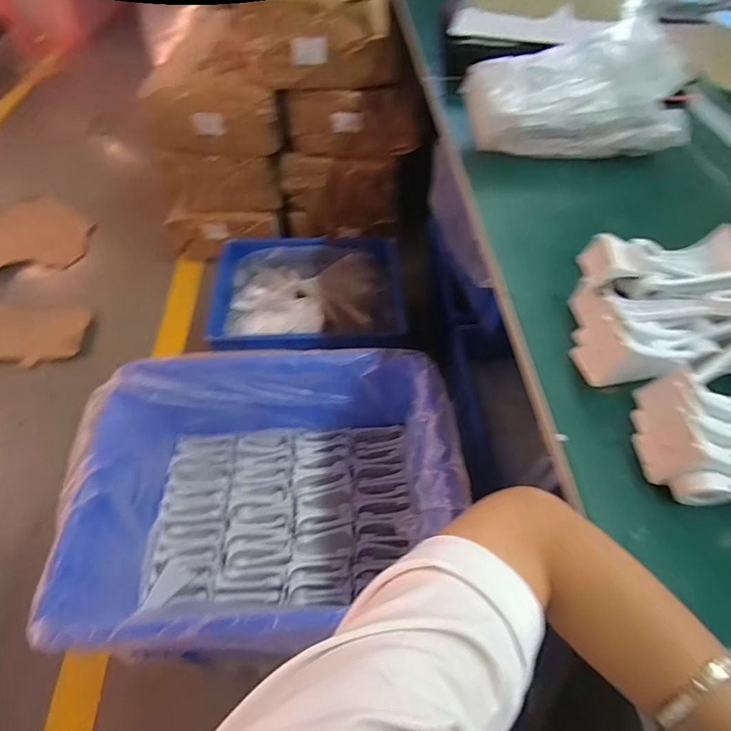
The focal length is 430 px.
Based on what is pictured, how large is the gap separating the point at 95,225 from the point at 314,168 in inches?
37.52

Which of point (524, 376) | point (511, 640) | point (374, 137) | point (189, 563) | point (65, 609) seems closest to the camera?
point (511, 640)

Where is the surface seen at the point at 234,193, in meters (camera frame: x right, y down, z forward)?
(-0.456, -0.600, 1.493)

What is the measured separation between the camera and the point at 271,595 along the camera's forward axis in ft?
2.445

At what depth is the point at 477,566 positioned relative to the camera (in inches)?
8.67

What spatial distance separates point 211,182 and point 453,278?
2.917ft

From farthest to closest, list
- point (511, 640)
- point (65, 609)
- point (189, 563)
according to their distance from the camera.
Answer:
point (189, 563) → point (65, 609) → point (511, 640)

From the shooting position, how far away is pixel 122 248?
170.5cm

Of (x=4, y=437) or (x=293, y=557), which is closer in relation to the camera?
(x=293, y=557)

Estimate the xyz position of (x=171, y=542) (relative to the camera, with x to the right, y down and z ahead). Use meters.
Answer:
(-0.355, 0.323, 0.795)

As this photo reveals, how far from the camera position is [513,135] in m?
0.577

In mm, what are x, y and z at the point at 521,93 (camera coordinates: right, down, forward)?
(204, -356, 559)

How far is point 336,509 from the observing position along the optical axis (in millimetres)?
862

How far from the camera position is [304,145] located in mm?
1389

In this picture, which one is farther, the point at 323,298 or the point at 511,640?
the point at 323,298

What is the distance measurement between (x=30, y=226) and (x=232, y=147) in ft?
2.846

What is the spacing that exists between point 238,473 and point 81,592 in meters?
0.337

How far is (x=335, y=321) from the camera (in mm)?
1180

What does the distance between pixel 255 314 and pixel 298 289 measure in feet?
0.478

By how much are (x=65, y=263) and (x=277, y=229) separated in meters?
0.836

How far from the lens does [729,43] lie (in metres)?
1.044

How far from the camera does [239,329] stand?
3.742ft

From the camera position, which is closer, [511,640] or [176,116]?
[511,640]
